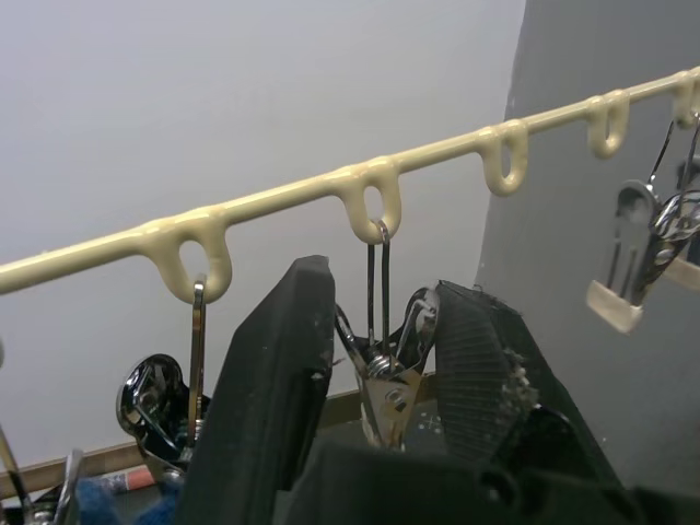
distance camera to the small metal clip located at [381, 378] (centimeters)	10.0
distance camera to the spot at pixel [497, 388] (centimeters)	6.8
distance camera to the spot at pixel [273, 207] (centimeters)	11.8
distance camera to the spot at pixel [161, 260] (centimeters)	10.6
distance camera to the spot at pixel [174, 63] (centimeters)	60.3
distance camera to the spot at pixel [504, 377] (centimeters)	6.8
